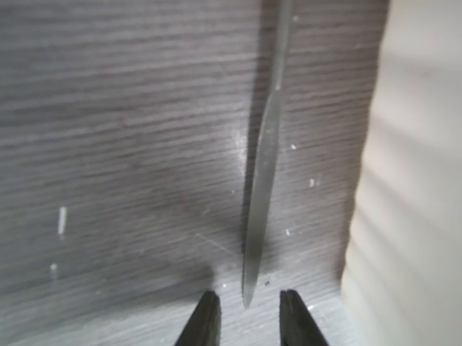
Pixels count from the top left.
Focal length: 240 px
Am I, at my fingertips, closer than 9 centimeters to the file near (262, 171)?
1. Yes 2. No
1
